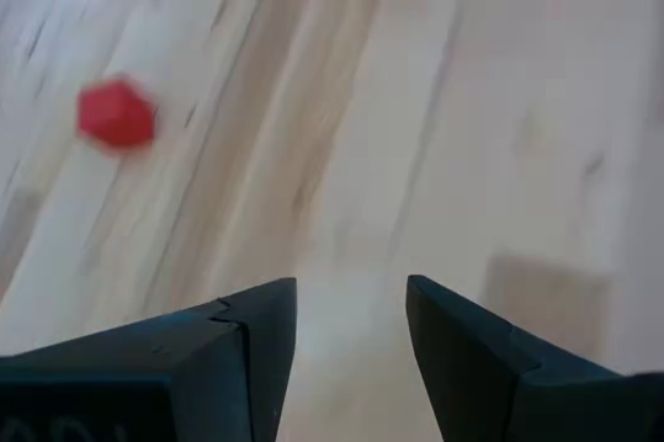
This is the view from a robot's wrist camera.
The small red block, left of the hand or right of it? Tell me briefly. Pretty sure it's left.
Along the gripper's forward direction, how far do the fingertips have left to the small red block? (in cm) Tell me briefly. 13.3 centimetres ahead.
